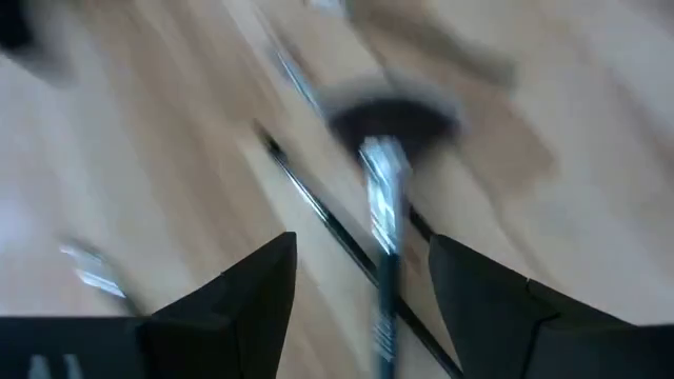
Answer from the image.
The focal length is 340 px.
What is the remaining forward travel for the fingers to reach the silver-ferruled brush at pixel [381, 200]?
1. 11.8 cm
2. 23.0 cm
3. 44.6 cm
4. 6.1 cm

4

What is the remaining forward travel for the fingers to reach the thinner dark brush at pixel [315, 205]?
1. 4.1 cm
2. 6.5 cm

2

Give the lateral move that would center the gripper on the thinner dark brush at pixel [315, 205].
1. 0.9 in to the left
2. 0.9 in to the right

1

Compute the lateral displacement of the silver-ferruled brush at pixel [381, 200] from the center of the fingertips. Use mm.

11 mm to the right

